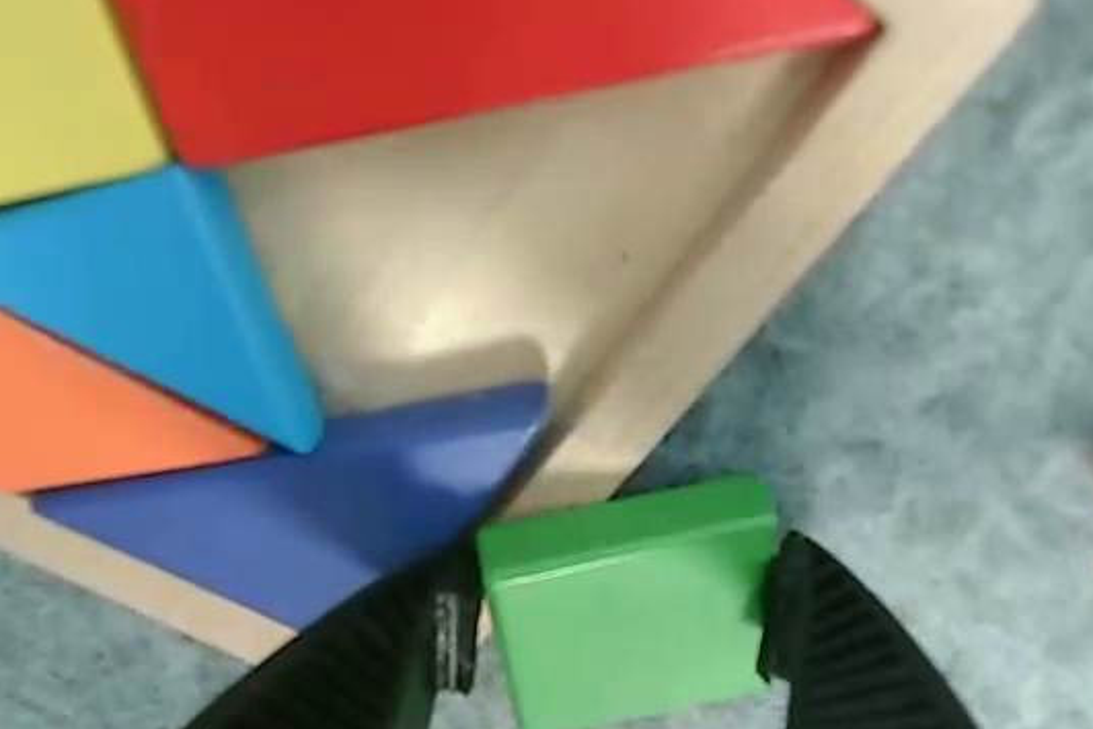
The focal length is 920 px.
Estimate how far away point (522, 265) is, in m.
0.100
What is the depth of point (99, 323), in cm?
9.9
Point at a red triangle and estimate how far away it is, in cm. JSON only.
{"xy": [424, 17], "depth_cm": 8.0}
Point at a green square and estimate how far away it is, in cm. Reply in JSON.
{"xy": [631, 582], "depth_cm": 10.8}
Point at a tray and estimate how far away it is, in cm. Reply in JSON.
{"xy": [802, 243], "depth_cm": 9.3}
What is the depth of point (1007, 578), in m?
0.121
